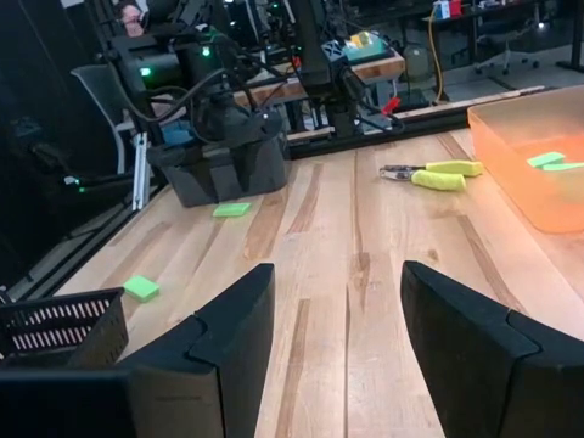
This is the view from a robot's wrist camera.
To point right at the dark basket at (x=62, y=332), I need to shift 242 mm left and 172 mm down.
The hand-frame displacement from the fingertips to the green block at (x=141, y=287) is 195 mm left, 166 mm down and 283 mm forward.
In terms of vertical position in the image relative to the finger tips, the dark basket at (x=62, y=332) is further down.
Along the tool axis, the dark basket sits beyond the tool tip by 212 mm.
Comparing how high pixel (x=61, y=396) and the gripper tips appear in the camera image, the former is lower.
